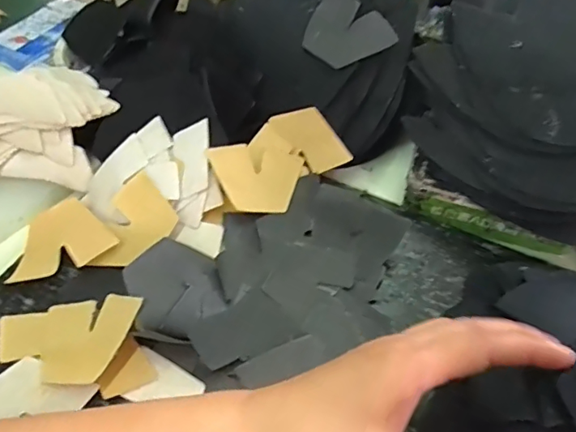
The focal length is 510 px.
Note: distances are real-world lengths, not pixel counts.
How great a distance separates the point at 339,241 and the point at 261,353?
0.11m

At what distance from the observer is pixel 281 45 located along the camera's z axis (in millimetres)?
441

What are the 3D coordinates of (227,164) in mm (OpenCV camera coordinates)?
(-50, -42, 414)

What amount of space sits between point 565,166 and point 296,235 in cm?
20.4

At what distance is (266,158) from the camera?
0.43 m

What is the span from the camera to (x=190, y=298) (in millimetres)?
346

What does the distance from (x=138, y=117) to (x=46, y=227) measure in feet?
0.40

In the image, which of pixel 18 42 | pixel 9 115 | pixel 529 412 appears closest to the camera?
pixel 529 412

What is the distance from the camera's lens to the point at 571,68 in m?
0.37

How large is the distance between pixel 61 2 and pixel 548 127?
23.40 inches

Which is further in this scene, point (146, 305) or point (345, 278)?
point (345, 278)

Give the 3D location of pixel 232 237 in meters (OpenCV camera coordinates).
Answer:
(-0.043, 0.016, 0.394)

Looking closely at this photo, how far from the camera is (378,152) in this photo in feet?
1.62

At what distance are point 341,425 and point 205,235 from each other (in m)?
0.21

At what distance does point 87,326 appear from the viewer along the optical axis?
349mm

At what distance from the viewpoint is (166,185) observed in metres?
0.41

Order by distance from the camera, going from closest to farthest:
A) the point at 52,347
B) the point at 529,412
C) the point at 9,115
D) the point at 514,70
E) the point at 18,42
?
the point at 529,412 → the point at 52,347 → the point at 514,70 → the point at 9,115 → the point at 18,42

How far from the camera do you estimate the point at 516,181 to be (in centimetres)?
37.3

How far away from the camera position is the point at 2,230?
0.43 m

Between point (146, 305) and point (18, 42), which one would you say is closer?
point (146, 305)

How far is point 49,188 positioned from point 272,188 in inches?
7.73

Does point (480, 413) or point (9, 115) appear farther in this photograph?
point (9, 115)

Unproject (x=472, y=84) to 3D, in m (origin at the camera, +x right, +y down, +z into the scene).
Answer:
(0.148, -0.105, 0.399)
